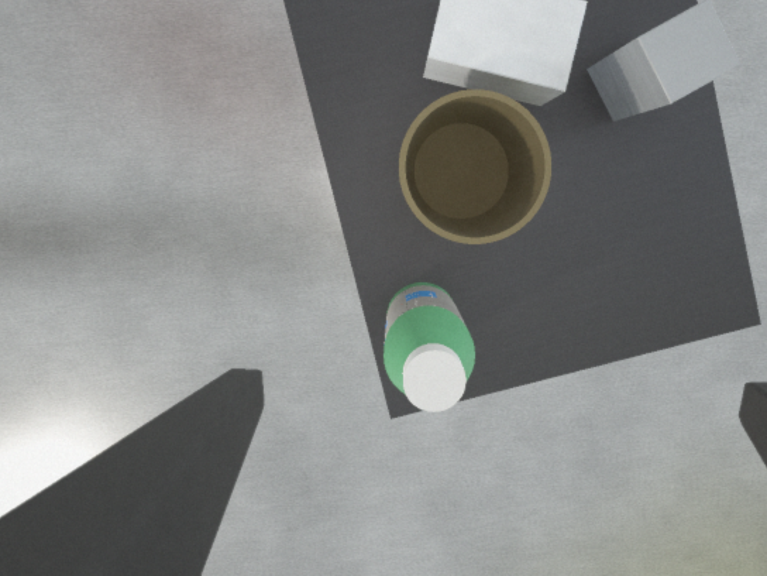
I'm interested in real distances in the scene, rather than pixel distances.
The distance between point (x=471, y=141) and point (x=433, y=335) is 16.5 cm.
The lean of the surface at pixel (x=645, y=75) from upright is 0°.
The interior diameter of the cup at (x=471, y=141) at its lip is 8.1 cm.
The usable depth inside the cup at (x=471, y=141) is 7.7 cm.
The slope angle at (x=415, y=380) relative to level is 0°.
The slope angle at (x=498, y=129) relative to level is 80°.
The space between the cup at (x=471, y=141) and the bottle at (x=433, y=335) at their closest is 3.8 cm.
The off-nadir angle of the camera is 9°.
